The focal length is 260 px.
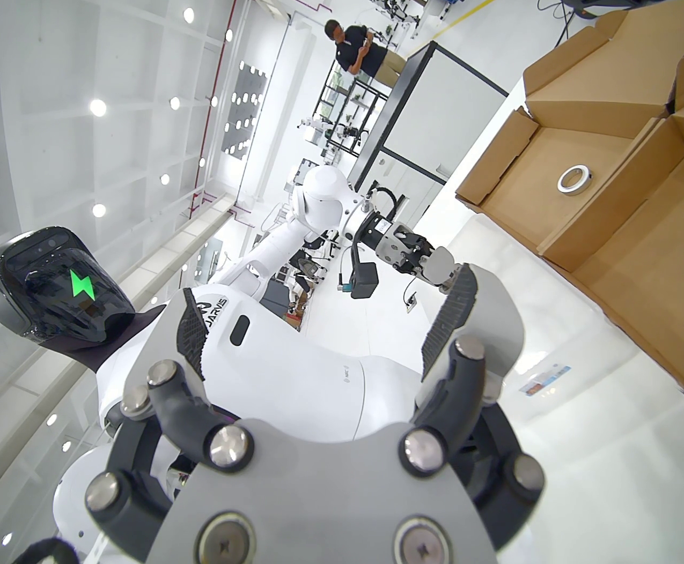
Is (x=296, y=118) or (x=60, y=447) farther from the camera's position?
(x=296, y=118)

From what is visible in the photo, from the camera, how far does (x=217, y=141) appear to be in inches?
243.05

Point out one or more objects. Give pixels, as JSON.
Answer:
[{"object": "ring", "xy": [572, 178]}]

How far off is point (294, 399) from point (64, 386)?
5.771m

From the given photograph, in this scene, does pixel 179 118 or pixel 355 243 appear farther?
pixel 179 118

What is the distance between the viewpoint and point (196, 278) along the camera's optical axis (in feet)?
21.042

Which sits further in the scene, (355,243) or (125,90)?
(125,90)

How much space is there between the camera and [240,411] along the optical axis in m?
0.378

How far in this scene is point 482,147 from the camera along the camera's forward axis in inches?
27.66

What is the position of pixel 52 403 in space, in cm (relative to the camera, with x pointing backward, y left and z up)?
(-364.3, 463.2, -196.1)

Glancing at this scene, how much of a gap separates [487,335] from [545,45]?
2523mm

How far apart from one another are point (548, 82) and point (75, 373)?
6.269 metres

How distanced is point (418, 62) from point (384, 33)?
247.38 inches

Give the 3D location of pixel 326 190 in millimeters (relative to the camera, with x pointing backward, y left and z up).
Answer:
(-412, 30, 148)

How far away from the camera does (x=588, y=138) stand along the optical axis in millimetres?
418

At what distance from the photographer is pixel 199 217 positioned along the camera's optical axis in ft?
20.829

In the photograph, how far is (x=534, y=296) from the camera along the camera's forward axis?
419mm

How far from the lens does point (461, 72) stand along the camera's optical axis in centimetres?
83.7
